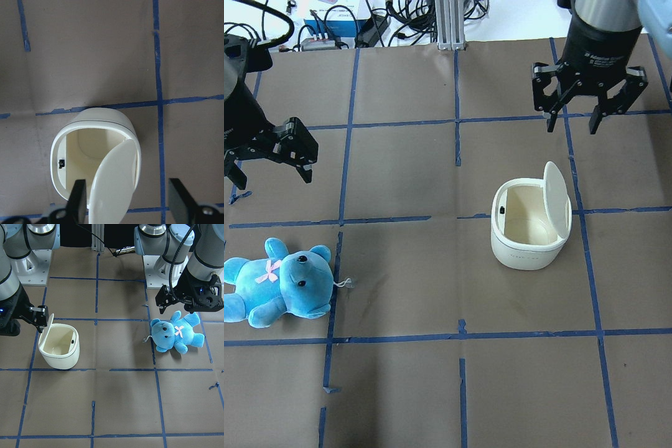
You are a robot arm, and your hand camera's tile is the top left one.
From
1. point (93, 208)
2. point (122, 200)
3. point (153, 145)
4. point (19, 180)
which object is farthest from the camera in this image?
point (19, 180)

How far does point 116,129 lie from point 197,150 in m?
0.229

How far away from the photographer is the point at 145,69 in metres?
0.410

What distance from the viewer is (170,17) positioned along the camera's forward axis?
388mm

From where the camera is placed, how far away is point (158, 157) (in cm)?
44.9

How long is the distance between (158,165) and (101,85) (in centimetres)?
20.5

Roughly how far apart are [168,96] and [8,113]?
0.322 m

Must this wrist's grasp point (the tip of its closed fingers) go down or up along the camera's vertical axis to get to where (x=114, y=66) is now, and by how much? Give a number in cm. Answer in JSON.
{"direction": "up", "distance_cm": 14.5}

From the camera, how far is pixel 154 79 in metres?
0.414

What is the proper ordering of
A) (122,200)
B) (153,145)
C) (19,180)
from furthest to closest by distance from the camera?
(19,180)
(153,145)
(122,200)

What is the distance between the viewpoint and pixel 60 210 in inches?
4.32

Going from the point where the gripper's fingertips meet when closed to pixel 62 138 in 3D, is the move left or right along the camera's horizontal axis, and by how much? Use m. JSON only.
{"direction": "left", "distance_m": 0.080}

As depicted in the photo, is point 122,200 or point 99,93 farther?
point 99,93

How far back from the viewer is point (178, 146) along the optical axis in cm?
44.2

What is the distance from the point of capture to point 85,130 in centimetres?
43.5

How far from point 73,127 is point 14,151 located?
0.744 feet

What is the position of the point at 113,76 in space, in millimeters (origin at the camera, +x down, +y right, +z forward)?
(-67, 2, 415)

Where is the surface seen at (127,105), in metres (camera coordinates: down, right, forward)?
(-0.012, 0.030, 0.427)

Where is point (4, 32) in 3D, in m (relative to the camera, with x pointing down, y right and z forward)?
(-0.149, -0.202, 0.404)

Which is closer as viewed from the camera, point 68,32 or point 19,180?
point 68,32

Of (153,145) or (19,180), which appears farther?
(19,180)

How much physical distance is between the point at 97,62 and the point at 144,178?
25.7cm

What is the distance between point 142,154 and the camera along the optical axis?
449mm

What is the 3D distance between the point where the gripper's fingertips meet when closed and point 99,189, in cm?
8.1

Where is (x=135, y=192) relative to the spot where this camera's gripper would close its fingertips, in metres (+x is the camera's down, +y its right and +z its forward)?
(0.116, 0.040, 0.309)

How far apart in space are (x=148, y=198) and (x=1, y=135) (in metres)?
0.340

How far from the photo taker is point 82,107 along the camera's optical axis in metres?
0.431
